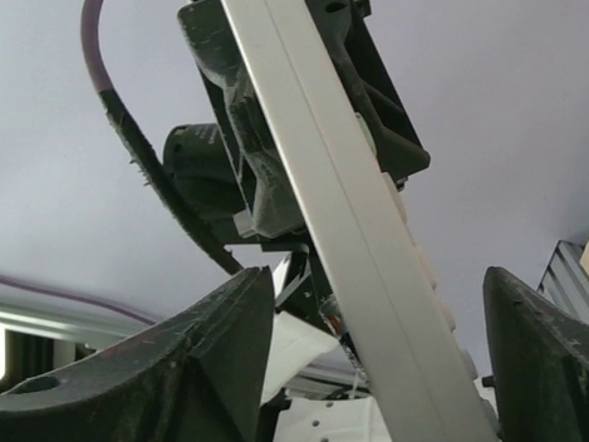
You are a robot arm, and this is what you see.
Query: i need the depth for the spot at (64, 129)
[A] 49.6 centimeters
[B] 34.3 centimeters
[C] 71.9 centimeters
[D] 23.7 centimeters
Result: C
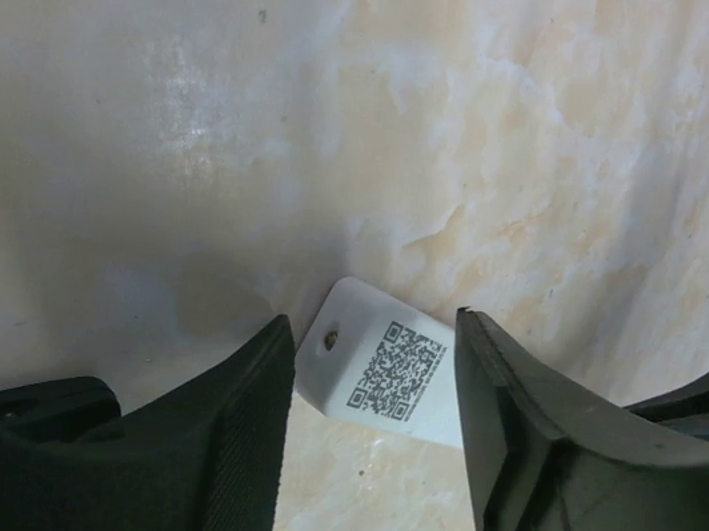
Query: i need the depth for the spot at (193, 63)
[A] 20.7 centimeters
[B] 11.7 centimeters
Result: B
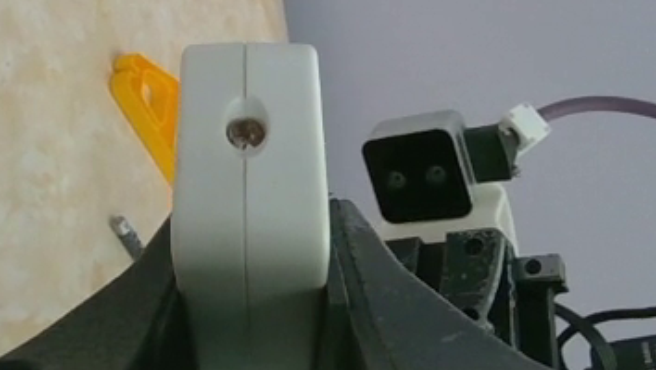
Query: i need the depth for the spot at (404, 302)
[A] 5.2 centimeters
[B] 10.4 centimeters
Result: B
